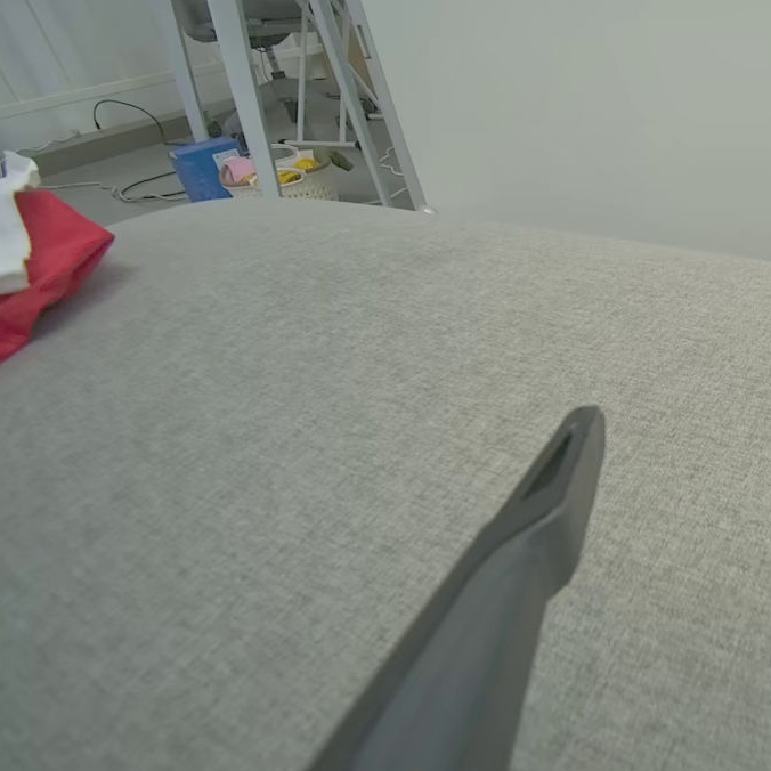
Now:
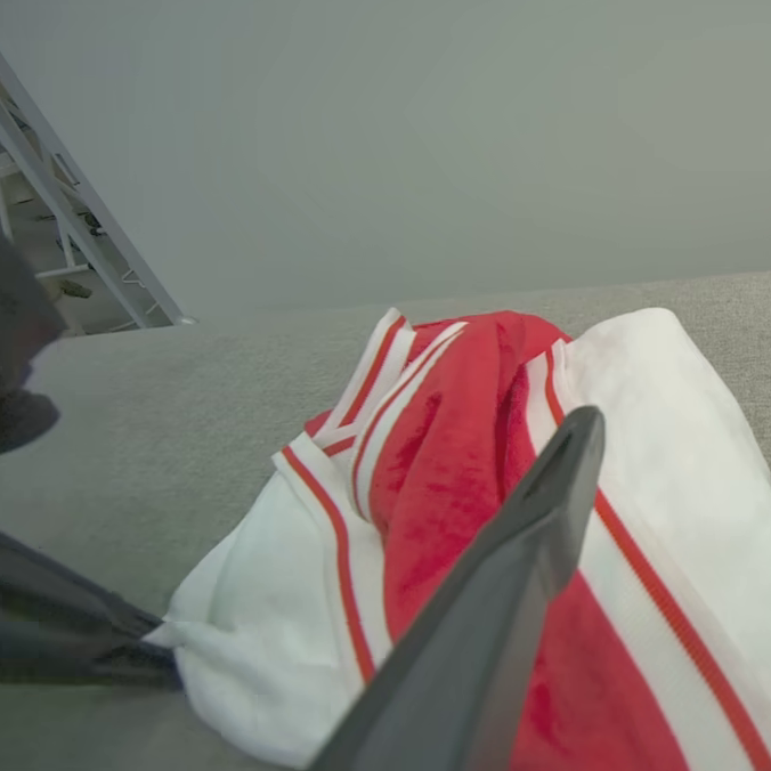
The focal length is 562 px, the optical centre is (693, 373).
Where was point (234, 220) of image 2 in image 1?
[495, 124]
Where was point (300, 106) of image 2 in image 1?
[592, 15]
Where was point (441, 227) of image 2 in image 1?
[694, 174]
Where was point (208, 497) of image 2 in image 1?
[433, 427]
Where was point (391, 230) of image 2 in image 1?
[641, 167]
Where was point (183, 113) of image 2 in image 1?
[479, 5]
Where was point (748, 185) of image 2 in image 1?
out of view
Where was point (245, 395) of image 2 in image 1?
[490, 308]
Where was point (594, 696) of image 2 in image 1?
moved
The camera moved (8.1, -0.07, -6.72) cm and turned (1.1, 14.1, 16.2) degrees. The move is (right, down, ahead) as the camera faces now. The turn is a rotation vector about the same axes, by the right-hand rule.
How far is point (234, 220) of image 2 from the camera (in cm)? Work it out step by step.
In image 1: (495, 124)
Lens distortion: too large to triangulate
Depth ≈ 59.3 cm
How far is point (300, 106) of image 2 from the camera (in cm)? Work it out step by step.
In image 1: (592, 15)
Lens distortion: too large to triangulate
Depth ≈ 51.0 cm
